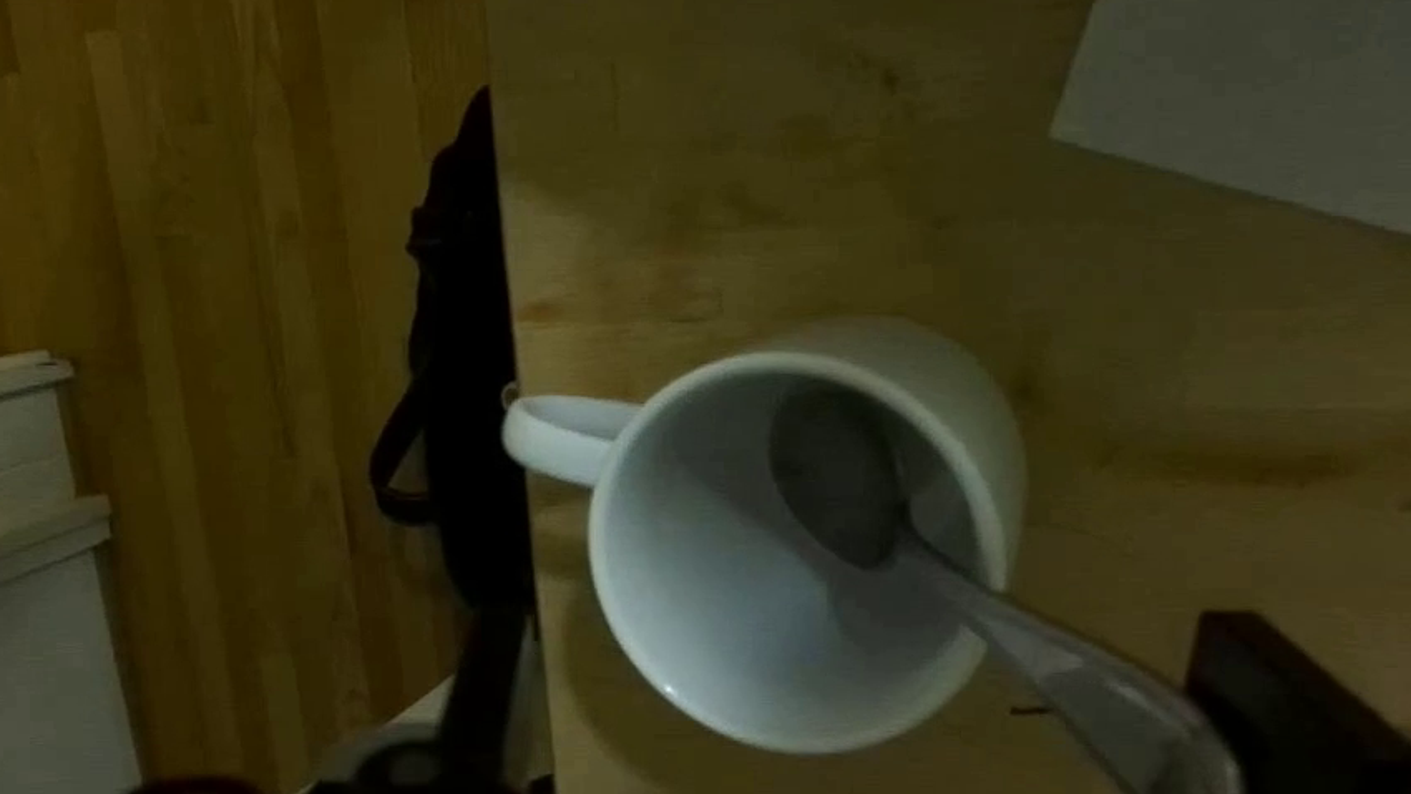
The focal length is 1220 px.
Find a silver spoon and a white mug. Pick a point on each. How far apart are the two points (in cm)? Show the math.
Silver spoon: pixel (832, 507), depth ≈ 30.1 cm
White mug: pixel (794, 648), depth ≈ 26.9 cm
Gap in the image plane ≈ 3.5 cm
Depth gap = 30.1 − 26.9 = 3.2 cm
Total distance = √(gap in the image plane² + depth gap²) = √(3.5² + 3.2²) = 4.7 cm
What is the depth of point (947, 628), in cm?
24.2
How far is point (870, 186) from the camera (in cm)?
30.4
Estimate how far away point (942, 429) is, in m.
0.217
